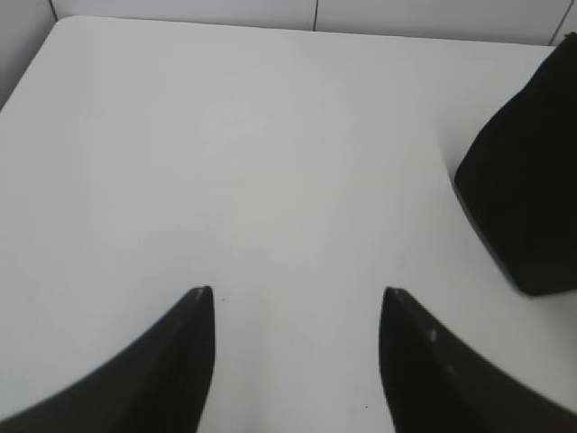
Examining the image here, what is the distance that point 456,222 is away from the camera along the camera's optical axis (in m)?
0.397

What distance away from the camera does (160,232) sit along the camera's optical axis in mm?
360

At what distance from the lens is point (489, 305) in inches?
13.60

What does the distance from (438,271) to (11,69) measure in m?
0.495

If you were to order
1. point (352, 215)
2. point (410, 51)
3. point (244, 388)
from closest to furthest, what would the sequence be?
1. point (244, 388)
2. point (352, 215)
3. point (410, 51)

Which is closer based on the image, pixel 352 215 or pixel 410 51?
pixel 352 215

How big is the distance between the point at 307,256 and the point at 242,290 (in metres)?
0.061

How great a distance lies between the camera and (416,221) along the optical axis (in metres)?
0.393

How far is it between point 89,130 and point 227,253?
0.201 m

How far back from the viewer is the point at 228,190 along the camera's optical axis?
0.397m

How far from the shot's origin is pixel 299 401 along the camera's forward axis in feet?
0.931

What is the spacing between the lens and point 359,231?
379mm

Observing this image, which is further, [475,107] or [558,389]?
[475,107]

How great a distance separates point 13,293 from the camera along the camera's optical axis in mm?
313

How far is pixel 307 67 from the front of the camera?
54.4 cm

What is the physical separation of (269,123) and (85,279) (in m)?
0.236

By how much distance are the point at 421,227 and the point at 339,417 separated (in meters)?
0.178

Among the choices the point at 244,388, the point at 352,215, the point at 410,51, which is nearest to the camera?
the point at 244,388

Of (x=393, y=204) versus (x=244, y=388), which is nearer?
(x=244, y=388)

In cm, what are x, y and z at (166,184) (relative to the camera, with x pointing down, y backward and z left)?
(-1.5, -39.5, 10.9)

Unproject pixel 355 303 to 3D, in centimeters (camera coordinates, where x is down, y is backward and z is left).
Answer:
(7.6, -33.2, -5.0)

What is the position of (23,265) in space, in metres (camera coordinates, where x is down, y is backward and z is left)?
(0.047, -0.329, 0.194)

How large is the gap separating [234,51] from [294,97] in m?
0.115
